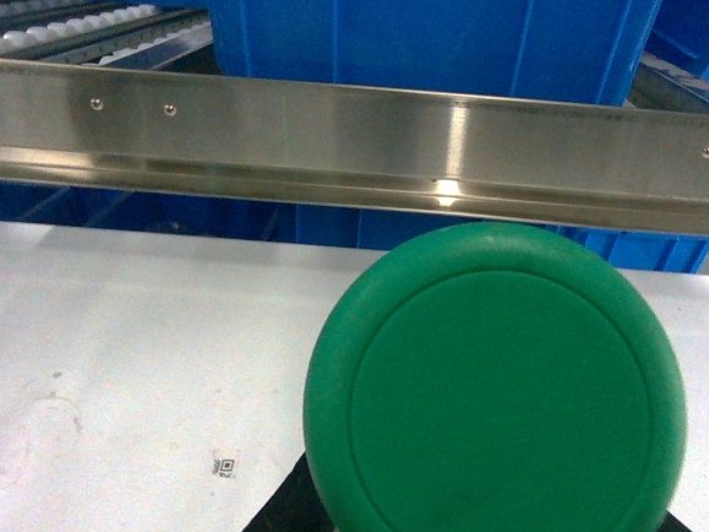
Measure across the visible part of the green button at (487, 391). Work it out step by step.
Physical size ≈ 5.1 cm
Edge pixels: (305, 391), (683, 391)
Apparent size = 683 - 305 = 378 px
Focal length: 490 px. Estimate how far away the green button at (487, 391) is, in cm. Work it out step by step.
Distance = focal length * physical size / apparent size = 490 * 5.1 / 378 = 6.6 cm
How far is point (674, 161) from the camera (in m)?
0.367
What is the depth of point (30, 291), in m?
0.426
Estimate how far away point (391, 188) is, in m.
0.395
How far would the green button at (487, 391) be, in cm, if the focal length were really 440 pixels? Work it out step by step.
Distance = focal length * physical size / apparent size = 440 * 5.1 / 378 = 5.9 cm
